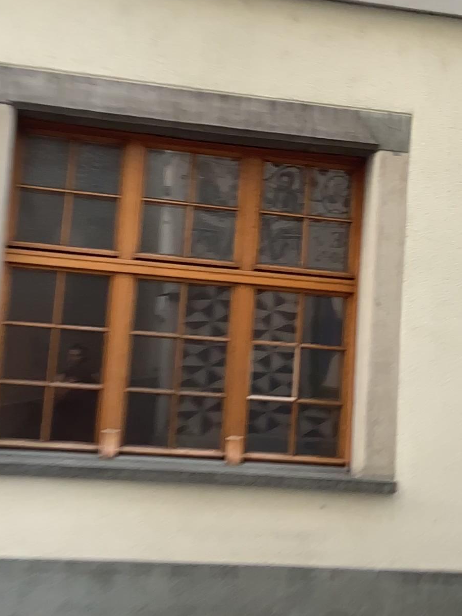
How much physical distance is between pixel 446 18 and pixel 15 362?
3213mm

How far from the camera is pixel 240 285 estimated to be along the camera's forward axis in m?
4.74

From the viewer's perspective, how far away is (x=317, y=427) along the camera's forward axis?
15.6ft

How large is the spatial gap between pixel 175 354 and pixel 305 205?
118cm

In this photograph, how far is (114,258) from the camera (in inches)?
182

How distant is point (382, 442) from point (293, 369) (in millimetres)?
636

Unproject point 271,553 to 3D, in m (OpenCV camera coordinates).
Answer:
(0.21, 1.30, 4.41)

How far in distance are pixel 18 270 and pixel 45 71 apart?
3.57 feet

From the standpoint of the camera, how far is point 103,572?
4.24 metres

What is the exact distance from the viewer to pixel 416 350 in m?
4.64

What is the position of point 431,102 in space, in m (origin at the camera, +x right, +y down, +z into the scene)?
(1.18, -1.21, 4.78)

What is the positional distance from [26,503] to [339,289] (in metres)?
2.11

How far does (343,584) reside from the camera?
446 centimetres

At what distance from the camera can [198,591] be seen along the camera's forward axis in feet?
14.1

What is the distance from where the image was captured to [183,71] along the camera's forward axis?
4.51m

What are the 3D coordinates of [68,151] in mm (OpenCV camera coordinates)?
(-917, -881, 4597)

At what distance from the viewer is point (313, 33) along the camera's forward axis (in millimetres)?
4672
